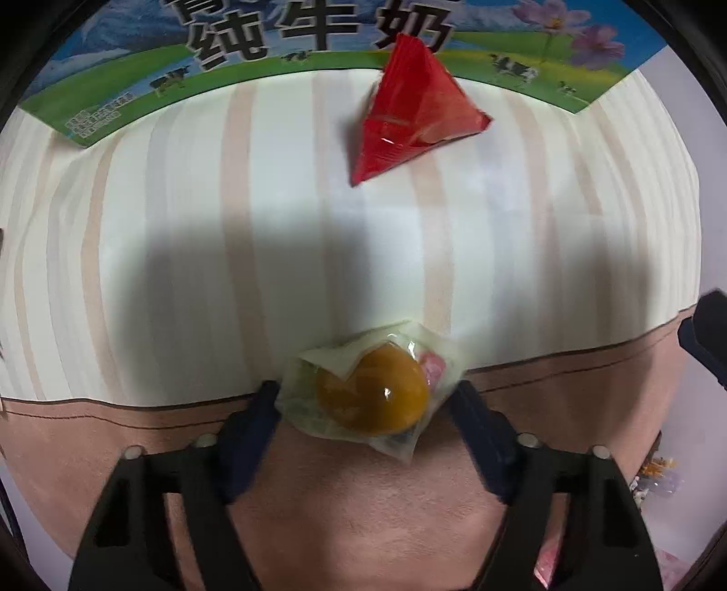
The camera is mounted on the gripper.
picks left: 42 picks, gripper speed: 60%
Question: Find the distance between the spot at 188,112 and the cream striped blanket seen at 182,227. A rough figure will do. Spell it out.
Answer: Six centimetres.

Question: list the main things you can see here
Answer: A carton with Chinese text, a red pyramid-shaped packet, a clear wrapper with something amber inside, fabric and black gripper fingers.

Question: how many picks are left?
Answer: 42 picks

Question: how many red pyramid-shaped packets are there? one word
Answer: One

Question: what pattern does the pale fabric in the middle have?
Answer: It has vertical stripes in tan and pale grey on a cream background.

